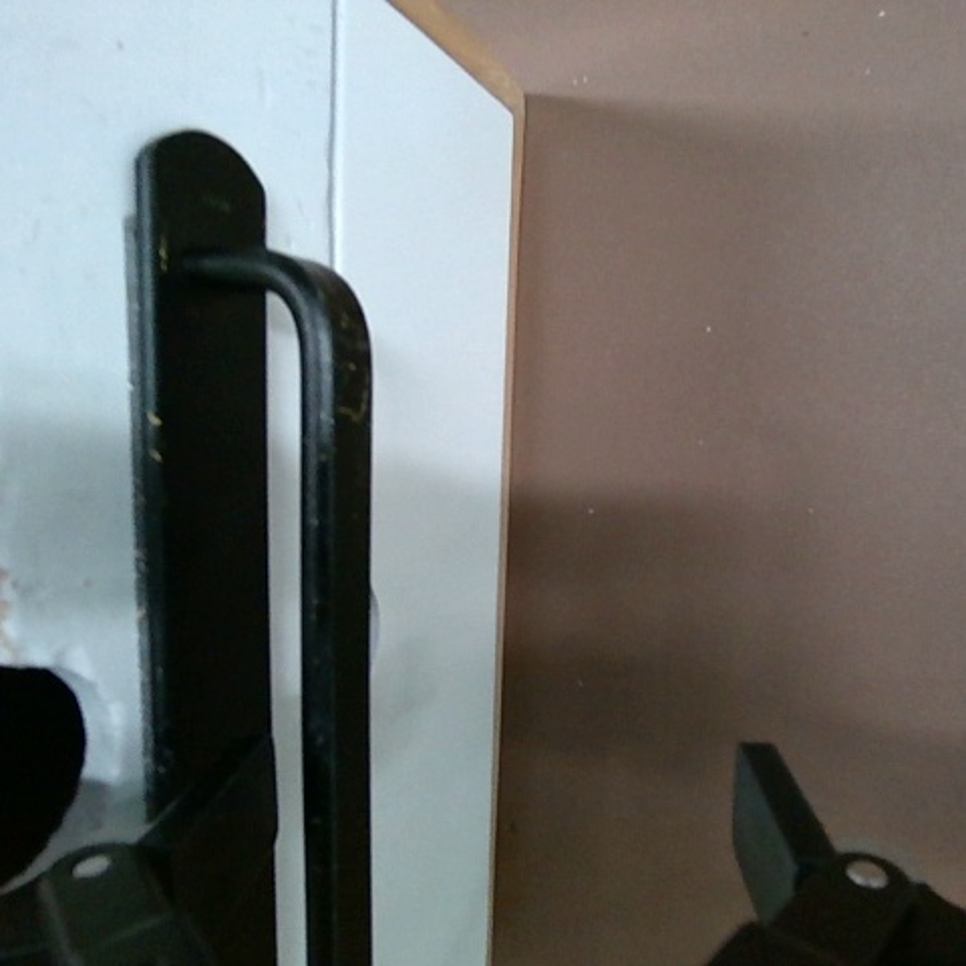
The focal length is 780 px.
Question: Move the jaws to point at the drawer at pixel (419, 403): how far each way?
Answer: Left: 3.0 centimeters; up: 8.2 centimeters

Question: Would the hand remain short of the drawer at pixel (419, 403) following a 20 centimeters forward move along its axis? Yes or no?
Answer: No

